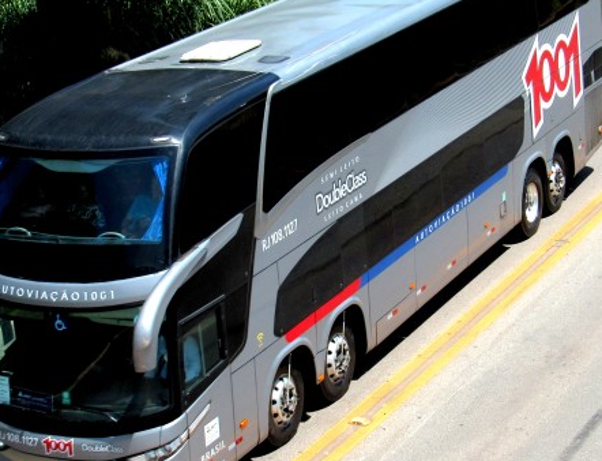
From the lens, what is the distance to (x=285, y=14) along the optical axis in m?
14.3

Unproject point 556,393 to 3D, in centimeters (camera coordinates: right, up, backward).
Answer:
(266, -170, -1295)

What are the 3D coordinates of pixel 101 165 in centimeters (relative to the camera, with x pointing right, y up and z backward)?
(-171, 55, -1051)

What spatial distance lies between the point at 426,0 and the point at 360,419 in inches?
196

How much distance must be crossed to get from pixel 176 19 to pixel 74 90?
13.4 m

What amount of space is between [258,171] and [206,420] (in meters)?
2.36

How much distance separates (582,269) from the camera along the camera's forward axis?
1601 centimetres

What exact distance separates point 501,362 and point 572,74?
581 cm

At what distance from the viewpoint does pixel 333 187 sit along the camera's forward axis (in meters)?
12.6

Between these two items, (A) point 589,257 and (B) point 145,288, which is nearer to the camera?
(B) point 145,288

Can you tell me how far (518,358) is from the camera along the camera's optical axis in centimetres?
1382

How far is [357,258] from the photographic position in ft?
43.1

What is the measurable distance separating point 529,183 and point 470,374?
4432 millimetres

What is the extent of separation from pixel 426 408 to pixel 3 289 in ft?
15.4

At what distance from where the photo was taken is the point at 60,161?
10.6m

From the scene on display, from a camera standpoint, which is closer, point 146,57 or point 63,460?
point 63,460

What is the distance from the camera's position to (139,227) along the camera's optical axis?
33.9ft

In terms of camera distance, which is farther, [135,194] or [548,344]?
[548,344]

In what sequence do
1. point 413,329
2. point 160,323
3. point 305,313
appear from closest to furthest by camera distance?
point 160,323
point 305,313
point 413,329

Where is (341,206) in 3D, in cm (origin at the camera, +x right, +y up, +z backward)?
(42, 25, -1280)

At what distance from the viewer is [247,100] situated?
1136 cm

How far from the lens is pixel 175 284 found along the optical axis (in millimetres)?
10138

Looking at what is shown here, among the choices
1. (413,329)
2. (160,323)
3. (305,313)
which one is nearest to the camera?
(160,323)
